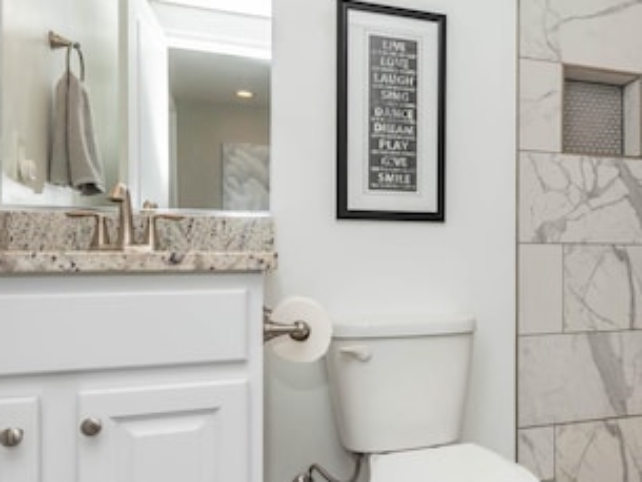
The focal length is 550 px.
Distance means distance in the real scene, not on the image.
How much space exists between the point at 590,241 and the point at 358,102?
89 cm

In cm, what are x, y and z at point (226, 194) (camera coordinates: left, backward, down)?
(24, -165, -13)

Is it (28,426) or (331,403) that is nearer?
(28,426)

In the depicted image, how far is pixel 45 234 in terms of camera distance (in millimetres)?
1620

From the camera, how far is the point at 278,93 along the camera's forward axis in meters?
1.67

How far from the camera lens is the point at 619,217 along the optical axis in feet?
5.71

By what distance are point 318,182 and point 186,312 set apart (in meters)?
0.72

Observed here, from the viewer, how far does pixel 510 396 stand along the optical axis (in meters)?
1.72

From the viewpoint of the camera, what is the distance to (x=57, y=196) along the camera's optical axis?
1656 mm

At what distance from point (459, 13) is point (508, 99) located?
313 mm

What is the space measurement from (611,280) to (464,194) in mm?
606

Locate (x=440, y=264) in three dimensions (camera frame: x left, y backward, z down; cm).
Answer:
(-38, -170, 7)

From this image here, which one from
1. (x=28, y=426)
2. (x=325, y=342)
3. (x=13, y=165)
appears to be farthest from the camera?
(x=13, y=165)

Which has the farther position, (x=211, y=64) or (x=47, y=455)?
(x=211, y=64)

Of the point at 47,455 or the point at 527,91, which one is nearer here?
the point at 47,455

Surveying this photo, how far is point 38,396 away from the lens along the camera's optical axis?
1039mm

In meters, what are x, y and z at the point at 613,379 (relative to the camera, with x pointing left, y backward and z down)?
(-1.00, -1.73, 0.48)

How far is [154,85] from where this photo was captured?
1680 mm

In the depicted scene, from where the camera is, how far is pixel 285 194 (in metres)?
1.66

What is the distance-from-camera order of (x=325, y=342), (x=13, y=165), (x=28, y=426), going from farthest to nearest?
(x=13, y=165)
(x=325, y=342)
(x=28, y=426)

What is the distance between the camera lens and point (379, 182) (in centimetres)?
167

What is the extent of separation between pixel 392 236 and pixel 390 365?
0.41m

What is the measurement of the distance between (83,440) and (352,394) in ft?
2.13
